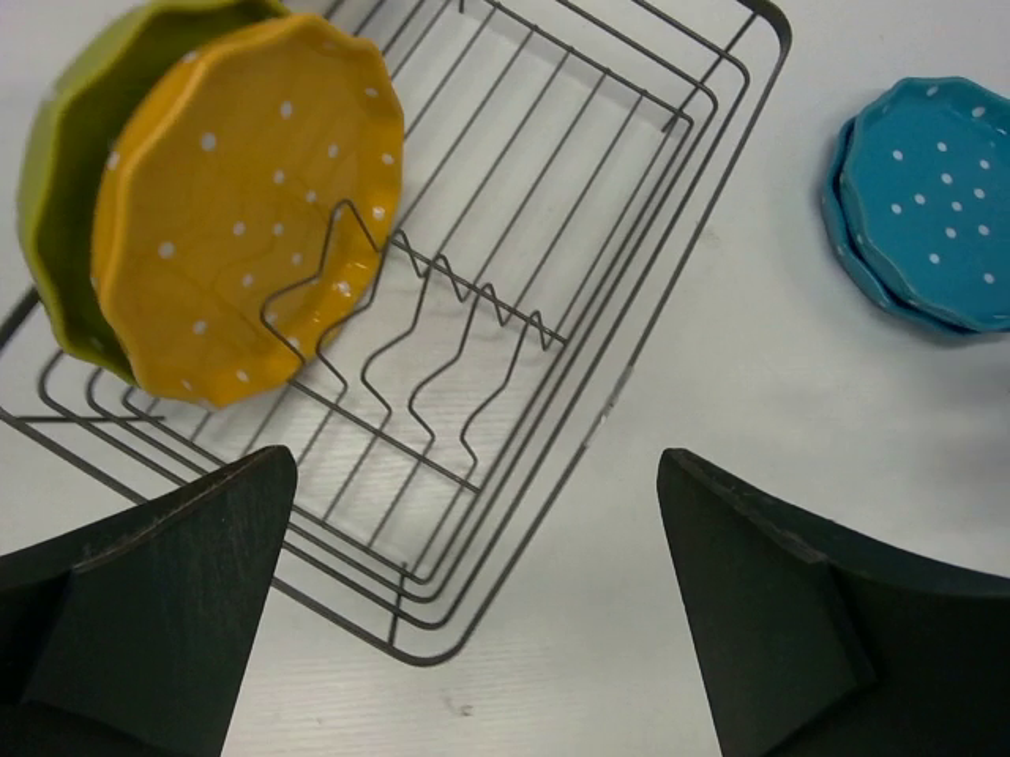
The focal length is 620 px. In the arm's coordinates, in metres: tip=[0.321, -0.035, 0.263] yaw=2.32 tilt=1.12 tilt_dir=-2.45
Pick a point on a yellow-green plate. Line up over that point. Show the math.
Yellow-green plate: pixel (54, 174)
Spot straight below the gripper: (440, 504)
Gap right in the image ≈ -0.147 m
Gap up in the image ≈ 0.106 m
Image right, in the arm's axes = (cos(yaw), sin(yaw)) = (cos(2.32), sin(2.32)) = (-0.681, 0.732)
Image up, in the arm's axes = (-sin(yaw), cos(yaw)) = (-0.732, -0.681)
Move = gap right * image right + gap up * image up = -0.147 * (-0.681, 0.732) + 0.106 * (-0.732, -0.681) = (0.023, -0.180) m
New position = tip + move = (0.321, -0.035) + (0.023, -0.180) = (0.344, -0.215) m
Length of the move = sqrt(0.023^2 + (-0.180)^2) = 0.181 m
Lined up to begin with (within 0.02 m)? 0.181 >= 0.02, so no
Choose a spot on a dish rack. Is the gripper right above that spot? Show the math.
Dish rack: pixel (521, 298)
Spot straight below the gripper: (440, 504)
Gap right in the image ≈ 0.050 m
Gap up in the image ≈ 0.134 m
Image right, in the arm's axes = (cos(yaw), sin(yaw)) = (cos(2.32), sin(2.32)) = (-0.681, 0.732)
Image up, in the arm's axes = (-sin(yaw), cos(yaw)) = (-0.732, -0.681)
Move = gap right * image right + gap up * image up = 0.050 * (-0.681, 0.732) + 0.134 * (-0.732, -0.681) = (-0.132, -0.055) m
New position = tip + move = (0.321, -0.035) + (-0.132, -0.055) = (0.189, -0.090) m
Length of the move = sqrt((-0.132)^2 + (-0.055)^2) = 0.143 m
Lined up (within 0.02 m)? 0.143 >= 0.02, so no
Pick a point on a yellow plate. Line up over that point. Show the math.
Yellow plate: pixel (239, 205)
Spot straight below the gripper: (440, 504)
Gap right in the image ≈ -0.099 m
Gap up in the image ≈ 0.126 m
Image right, in the arm's axes = (cos(yaw), sin(yaw)) = (cos(2.32), sin(2.32)) = (-0.681, 0.732)
Image up, in the arm's axes = (-sin(yaw), cos(yaw)) = (-0.732, -0.681)
Move = gap right * image right + gap up * image up = -0.099 * (-0.681, 0.732) + 0.126 * (-0.732, -0.681) = (-0.025, -0.158) m
New position = tip + move = (0.321, -0.035) + (-0.025, -0.158) = (0.296, -0.193) m
Length of the move = sqrt((-0.025)^2 + (-0.158)^2) = 0.160 m
Lined up to begin with (within 0.02 m)? 0.160 >= 0.02, so no
